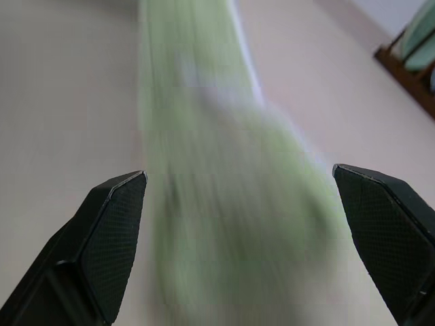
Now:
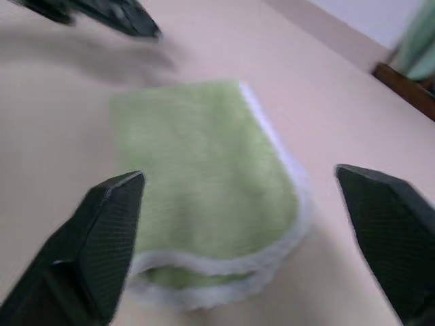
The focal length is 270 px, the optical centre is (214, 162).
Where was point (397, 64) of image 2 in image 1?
[397, 52]
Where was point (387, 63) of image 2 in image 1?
[388, 49]
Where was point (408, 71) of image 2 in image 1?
[406, 61]
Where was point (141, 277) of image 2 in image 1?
hidden
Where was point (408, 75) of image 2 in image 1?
[406, 65]
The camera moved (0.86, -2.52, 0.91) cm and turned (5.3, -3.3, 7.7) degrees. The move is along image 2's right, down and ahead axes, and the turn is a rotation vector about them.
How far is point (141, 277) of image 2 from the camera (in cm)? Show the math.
Same point in image 1: hidden, so can't triangulate
Depth ~ 14.4 cm
